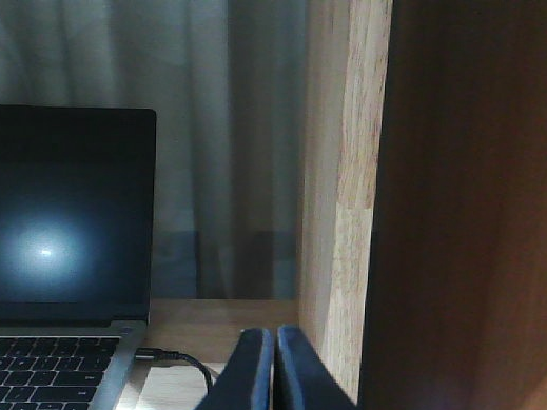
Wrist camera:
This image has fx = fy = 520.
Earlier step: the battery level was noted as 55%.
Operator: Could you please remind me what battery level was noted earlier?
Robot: 55%
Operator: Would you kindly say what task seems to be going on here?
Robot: Possibly reaching towards the laptop's cable; it's unclear.
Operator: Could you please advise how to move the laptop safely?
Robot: Unplug the cable first, then lift gently.
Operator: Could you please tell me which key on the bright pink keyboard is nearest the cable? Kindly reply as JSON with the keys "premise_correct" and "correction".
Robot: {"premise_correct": false, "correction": "The keyboard in view has black keys; it is not bright pink."}
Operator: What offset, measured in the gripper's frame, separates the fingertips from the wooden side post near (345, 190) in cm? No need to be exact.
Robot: 4 to the right; 0 up; 14 forward
